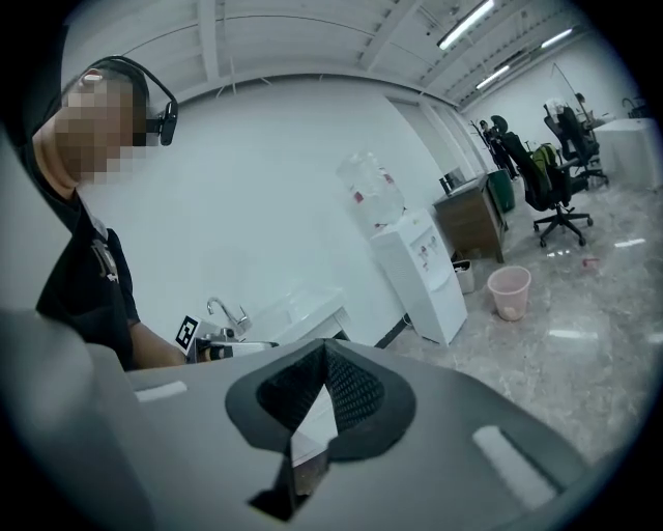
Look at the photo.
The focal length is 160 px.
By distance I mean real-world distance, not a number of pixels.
how far away is point (393, 133) from point (339, 205)
1.351 m.
Compute the depth of point (339, 205) in camera coordinates.
1.122 m.
How far off is point (332, 189) from whoever took this picture?
1.117 m.
Estimate the camera's range to point (393, 133).
1.461 m.
How far does point (402, 282) lie from the point of view of this shot?
0.908 m.
Find the depth of point (260, 266).
0.917 m.
Give me the depth of point (448, 279).
0.795 m.
